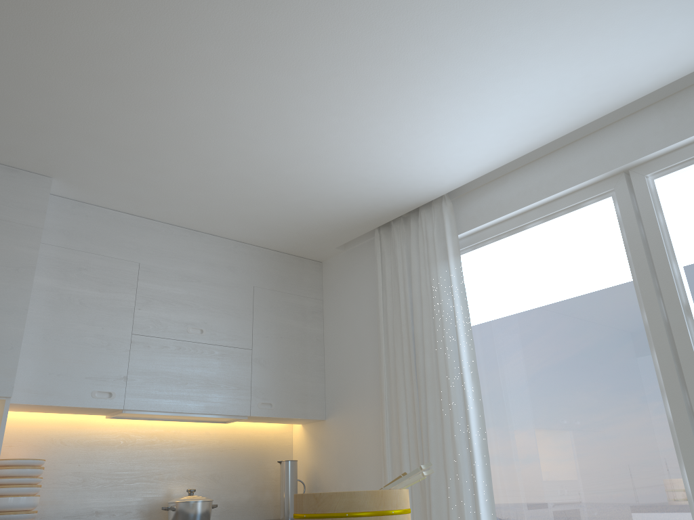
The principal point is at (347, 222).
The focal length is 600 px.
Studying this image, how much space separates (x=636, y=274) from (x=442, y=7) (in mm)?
1525

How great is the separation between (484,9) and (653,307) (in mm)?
1513

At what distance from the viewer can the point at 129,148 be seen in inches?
118

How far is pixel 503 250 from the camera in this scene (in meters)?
3.41

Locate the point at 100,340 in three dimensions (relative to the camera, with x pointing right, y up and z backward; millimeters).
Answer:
(-1359, -652, -3310)

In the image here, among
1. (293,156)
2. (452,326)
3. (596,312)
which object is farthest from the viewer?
(452,326)

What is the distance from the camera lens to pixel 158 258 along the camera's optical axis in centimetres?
371

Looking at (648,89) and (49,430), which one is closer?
(648,89)

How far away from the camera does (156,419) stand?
3.63 meters

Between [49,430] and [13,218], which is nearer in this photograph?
[13,218]

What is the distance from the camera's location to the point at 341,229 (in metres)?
4.03

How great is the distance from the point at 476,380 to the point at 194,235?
198 cm

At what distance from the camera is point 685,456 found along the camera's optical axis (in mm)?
2430

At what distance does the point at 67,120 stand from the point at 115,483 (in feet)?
6.89

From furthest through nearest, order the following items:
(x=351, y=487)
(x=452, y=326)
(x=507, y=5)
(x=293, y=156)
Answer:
(x=351, y=487)
(x=452, y=326)
(x=293, y=156)
(x=507, y=5)

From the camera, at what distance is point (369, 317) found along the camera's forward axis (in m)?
4.01

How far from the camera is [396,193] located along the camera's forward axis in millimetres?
3584

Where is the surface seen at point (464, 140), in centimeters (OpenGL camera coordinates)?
(60, 42, -307)

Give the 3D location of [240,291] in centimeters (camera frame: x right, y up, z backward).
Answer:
(-71, -46, -401)

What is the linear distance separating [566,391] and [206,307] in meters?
2.17

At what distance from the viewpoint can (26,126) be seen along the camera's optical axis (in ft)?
9.17

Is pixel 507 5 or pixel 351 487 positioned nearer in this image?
pixel 507 5

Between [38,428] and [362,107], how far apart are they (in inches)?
98.3
